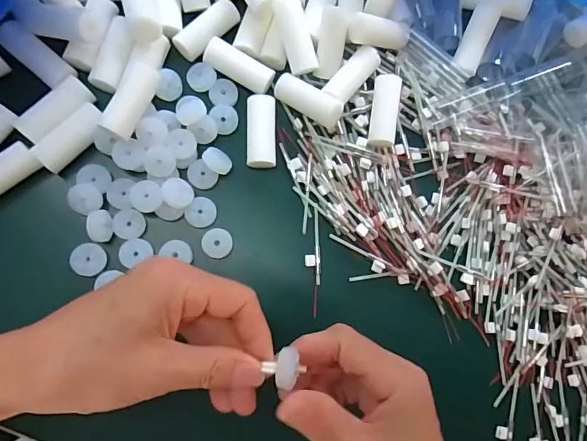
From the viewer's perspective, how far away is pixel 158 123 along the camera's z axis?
0.30 meters

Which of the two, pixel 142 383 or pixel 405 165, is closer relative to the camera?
pixel 142 383

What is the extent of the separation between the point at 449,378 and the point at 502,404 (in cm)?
4.9

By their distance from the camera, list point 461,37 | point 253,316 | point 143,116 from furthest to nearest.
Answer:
point 461,37 > point 143,116 > point 253,316

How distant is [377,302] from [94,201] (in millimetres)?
210

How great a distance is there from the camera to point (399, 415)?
0.717 ft

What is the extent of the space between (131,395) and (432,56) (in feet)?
1.02

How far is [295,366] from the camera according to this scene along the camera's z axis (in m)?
0.23

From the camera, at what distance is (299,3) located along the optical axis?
0.31m

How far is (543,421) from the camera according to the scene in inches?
12.58

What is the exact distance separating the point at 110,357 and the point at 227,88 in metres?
0.20

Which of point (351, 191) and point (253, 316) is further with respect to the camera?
point (351, 191)

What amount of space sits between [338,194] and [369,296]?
0.08 m

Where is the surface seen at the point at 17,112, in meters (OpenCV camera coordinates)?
(-0.179, -0.070, 0.296)

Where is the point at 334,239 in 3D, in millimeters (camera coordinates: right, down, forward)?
(31, 14, 321)

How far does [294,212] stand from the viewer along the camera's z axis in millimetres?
324

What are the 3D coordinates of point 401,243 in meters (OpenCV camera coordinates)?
(0.081, 0.018, 0.321)

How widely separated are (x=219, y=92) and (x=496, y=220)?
23.4cm

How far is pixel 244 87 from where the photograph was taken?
0.33 metres

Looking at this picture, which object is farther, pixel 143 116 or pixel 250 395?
pixel 143 116

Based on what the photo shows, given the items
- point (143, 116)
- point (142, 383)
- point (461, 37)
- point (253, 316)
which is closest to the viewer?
point (142, 383)

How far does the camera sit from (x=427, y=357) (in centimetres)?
32.1

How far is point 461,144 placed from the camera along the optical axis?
0.33 meters
